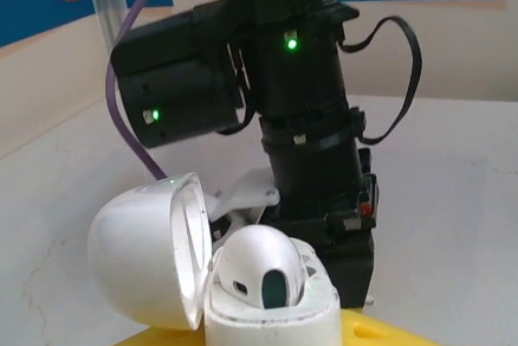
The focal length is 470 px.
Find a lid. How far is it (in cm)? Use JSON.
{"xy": [149, 238], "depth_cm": 6.2}
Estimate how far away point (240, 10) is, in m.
0.23
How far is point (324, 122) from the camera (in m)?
0.27
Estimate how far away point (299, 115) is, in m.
0.27
